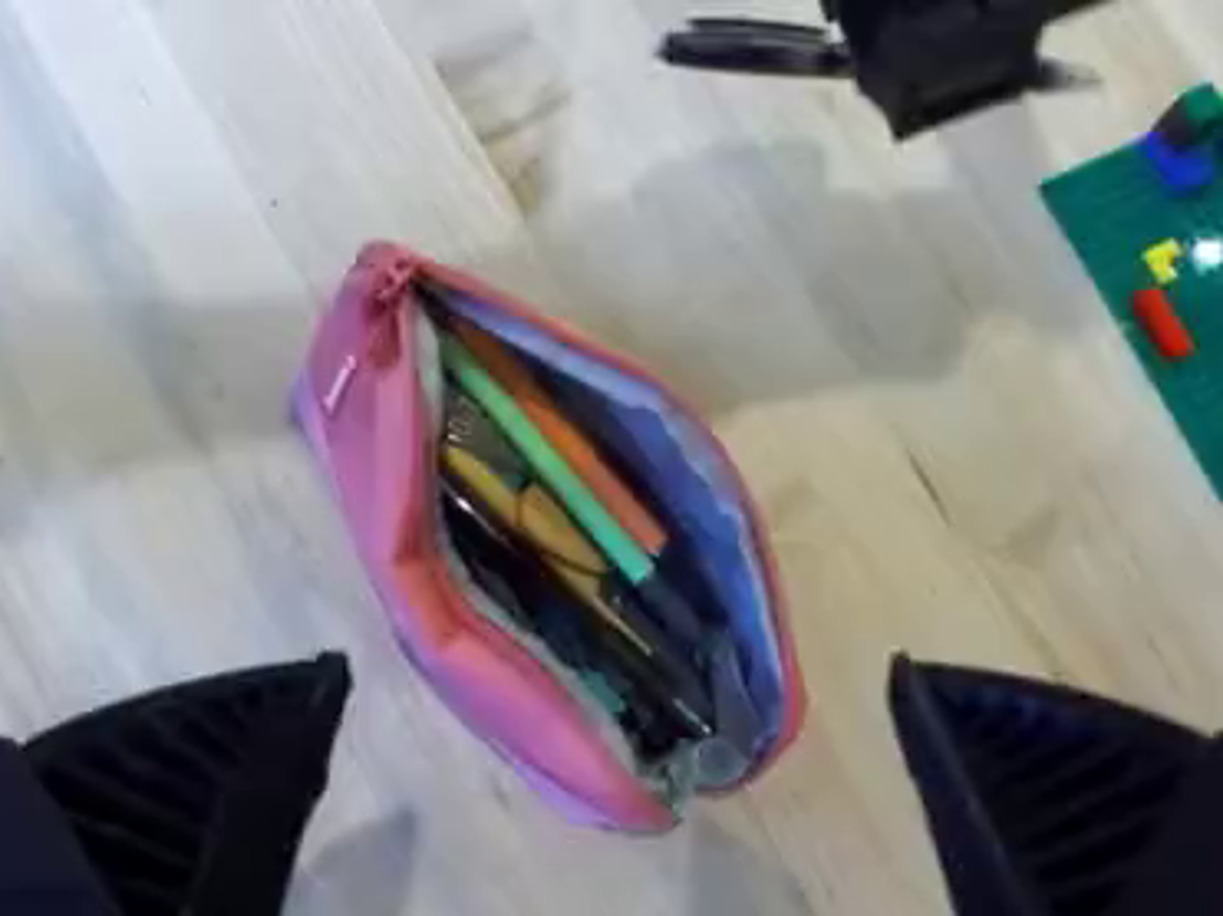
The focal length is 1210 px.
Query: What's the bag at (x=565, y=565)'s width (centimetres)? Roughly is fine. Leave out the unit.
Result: 12
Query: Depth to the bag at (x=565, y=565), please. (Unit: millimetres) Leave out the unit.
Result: 422
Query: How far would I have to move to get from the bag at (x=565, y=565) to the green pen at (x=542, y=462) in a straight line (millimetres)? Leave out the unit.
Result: 37
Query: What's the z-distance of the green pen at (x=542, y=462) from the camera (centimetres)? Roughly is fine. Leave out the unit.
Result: 42
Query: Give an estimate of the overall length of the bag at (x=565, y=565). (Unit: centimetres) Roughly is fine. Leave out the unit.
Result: 21
